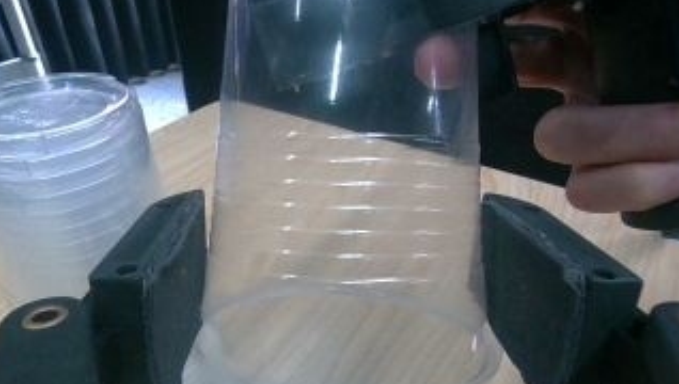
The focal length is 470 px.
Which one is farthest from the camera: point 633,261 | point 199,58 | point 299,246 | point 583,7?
point 199,58

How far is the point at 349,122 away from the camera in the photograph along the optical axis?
0.274 feet

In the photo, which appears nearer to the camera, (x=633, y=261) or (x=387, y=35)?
(x=387, y=35)

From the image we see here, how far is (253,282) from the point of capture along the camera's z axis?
0.081m

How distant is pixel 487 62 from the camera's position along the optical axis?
181mm

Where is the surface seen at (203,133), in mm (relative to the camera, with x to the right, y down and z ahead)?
(-159, -68, 534)

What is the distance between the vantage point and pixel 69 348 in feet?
0.186

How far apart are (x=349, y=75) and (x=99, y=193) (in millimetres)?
77

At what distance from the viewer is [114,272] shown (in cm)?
6.6

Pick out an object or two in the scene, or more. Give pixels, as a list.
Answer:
- upturned clear plastic cup [346,220]

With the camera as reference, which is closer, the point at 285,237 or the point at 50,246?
the point at 285,237

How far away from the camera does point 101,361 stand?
2.38 inches

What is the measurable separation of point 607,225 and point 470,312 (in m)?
0.364

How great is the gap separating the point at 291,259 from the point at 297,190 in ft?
0.040

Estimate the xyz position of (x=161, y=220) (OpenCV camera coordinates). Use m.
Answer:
(-0.034, 0.005, 0.085)

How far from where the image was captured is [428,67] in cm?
8.7

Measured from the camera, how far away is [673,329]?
6.5cm

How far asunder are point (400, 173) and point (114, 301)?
0.051 m
